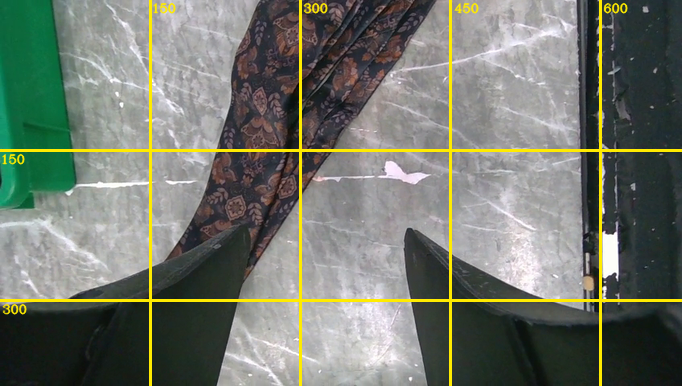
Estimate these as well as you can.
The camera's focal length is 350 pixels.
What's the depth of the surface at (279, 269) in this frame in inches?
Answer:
roughly 10.8 inches
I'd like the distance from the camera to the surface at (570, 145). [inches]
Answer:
roughly 9.4 inches
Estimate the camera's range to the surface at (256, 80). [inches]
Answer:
roughly 9.9 inches
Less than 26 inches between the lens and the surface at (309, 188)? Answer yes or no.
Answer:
yes
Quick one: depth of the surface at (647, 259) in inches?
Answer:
roughly 9.0 inches
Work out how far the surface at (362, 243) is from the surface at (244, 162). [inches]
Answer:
roughly 4.4 inches
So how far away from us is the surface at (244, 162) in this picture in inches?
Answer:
roughly 10.7 inches
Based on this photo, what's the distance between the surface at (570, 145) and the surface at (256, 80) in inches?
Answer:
roughly 8.9 inches
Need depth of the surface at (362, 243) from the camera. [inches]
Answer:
roughly 10.3 inches
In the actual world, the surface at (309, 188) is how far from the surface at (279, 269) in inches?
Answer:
roughly 2.7 inches
